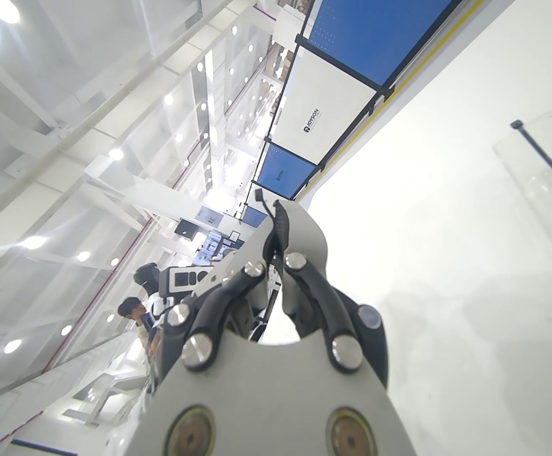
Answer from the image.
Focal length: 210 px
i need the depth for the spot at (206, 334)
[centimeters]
6.0
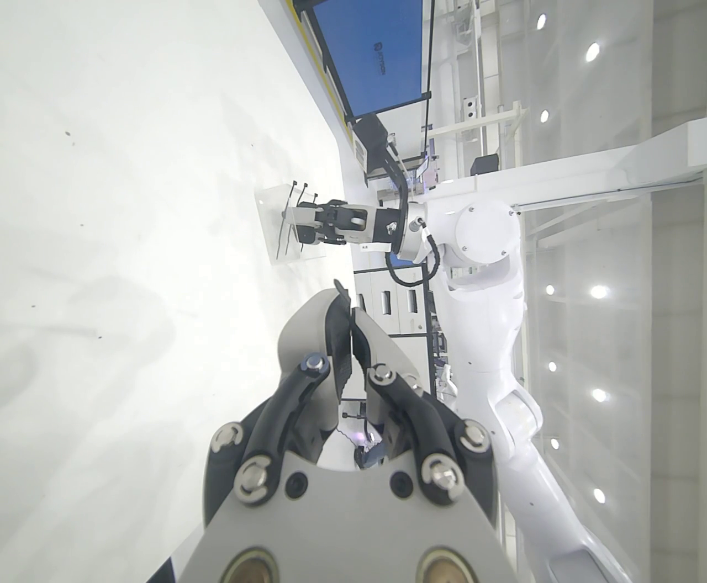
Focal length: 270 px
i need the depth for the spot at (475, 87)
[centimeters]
361.0
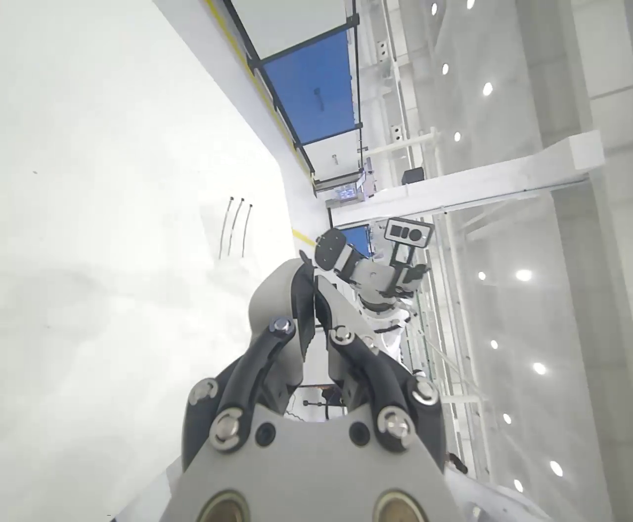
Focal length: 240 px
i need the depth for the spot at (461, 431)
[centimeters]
433.2
